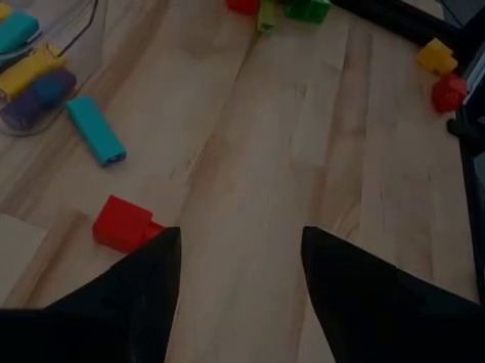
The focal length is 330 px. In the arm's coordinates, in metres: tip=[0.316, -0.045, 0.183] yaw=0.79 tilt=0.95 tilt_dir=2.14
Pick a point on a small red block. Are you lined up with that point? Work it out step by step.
Small red block: pixel (123, 222)
Where the gripper would land if it went straight down: (161, 332)
Offset right in the image ≈ -0.041 m
Offset up in the image ≈ 0.073 m
Image right, in the arm's axes = (cos(yaw), sin(yaw)) = (cos(0.79), sin(0.79)) = (0.704, 0.710)
Image up, in the arm's axes = (-sin(yaw), cos(yaw)) = (-0.710, 0.704)
Move = offset right × image right + offset up × image up = -0.041 × (0.704, 0.710) + 0.073 × (-0.710, 0.704) = (-0.081, 0.022) m
Goal = tip + move = (0.316, -0.045) + (-0.081, 0.022) = (0.235, -0.023) m
Length of the move = √((-0.081)² + 0.022²) = 0.084 m
Lined up (within 0.02 m)? 0.084 ≥ 0.02, so no
